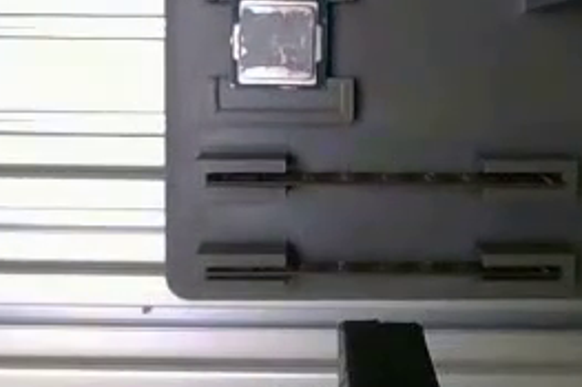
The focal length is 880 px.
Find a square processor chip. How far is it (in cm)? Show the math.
Position in the image: (277, 34)
Endpoints: (231, 42), (324, 42)
Span in the image = 324 − 231 = 93 px
Actual span ≈ 3.6 cm
Distance = focal length × actual span / span in the image = 880 × 3.6 / 93 = 34.1 cm
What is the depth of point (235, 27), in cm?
33.6
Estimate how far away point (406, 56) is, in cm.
34.7
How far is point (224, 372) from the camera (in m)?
0.361
